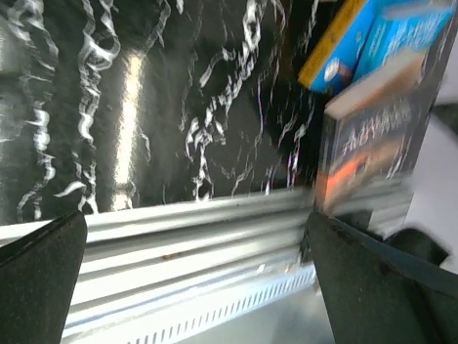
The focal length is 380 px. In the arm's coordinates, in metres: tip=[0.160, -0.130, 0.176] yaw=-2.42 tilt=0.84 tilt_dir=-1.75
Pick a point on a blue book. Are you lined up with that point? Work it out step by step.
Blue book: at (411, 26)
Going straight down, the gripper lands at: (43, 121)
Error right in the image: about 0.384 m
Error up in the image: about 0.061 m
Image right, in the arm's axes = (cos(yaw), sin(yaw)) = (cos(-2.42), sin(-2.42)) = (-0.751, -0.661)
Image up, in the arm's axes = (-sin(yaw), cos(yaw)) = (0.661, -0.751)
Move = error right * image right + error up * image up = 0.384 * (-0.751, -0.661) + 0.061 * (0.661, -0.751) = (-0.248, -0.300) m
Target = tip + move = (0.160, -0.130) + (-0.248, -0.300) = (-0.088, -0.430) m
Length of the move = sqrt((-0.248)^2 + (-0.300)^2) = 0.389 m
Lined up (within 0.02 m)? 0.389 >= 0.02, so no
